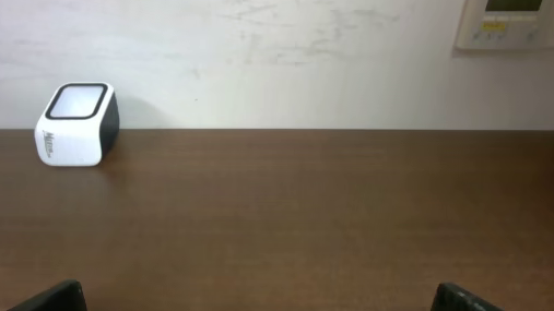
In camera coordinates, the spot at pixel <15, 67> has a depth of 56.1 centimeters.
Checking the spot at pixel <372, 195> against the spot at pixel <254, 266>, the one with less depth is the spot at pixel <254, 266>.
The spot at pixel <388, 141> appears at a camera distance of 60.4 centimeters.
